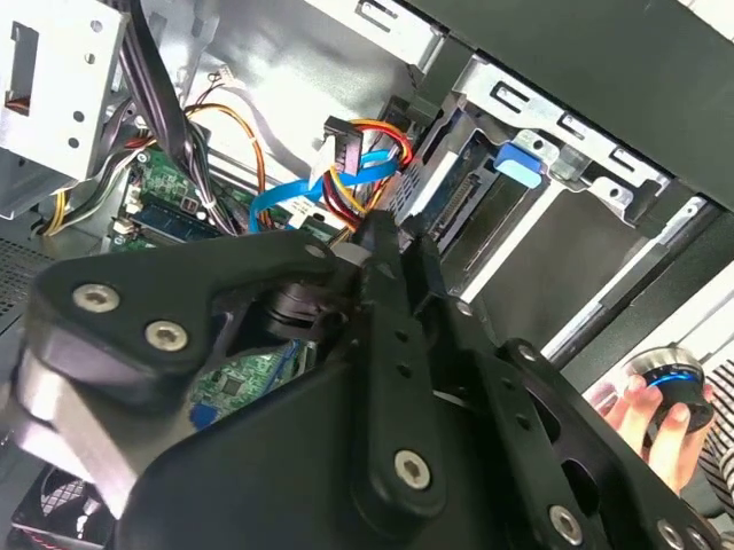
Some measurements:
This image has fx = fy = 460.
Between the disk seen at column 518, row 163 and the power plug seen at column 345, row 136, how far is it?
approximately 2.5 in
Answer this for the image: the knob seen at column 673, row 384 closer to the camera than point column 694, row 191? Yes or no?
no
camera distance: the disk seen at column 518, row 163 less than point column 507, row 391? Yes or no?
no
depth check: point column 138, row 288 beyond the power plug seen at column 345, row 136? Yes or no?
no
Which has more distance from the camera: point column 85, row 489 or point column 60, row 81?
point column 85, row 489
